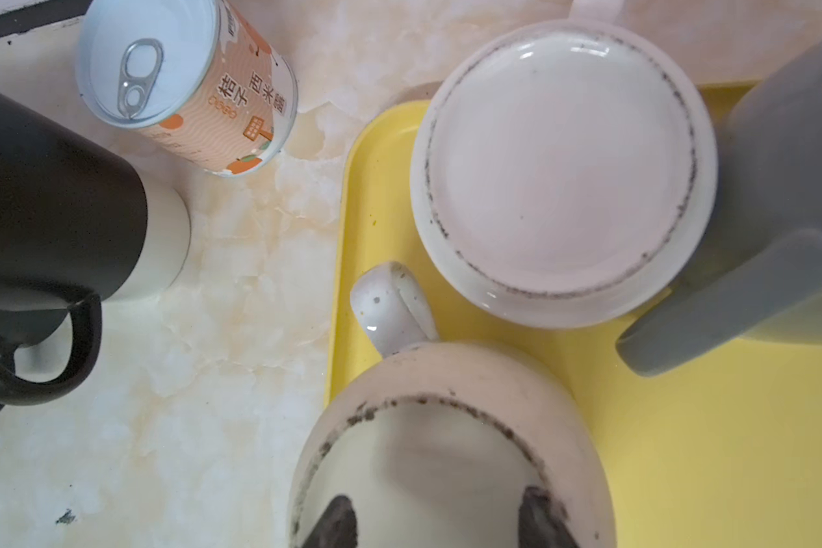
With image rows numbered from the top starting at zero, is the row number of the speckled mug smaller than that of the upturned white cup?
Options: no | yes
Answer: no
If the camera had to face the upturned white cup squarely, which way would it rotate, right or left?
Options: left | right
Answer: right
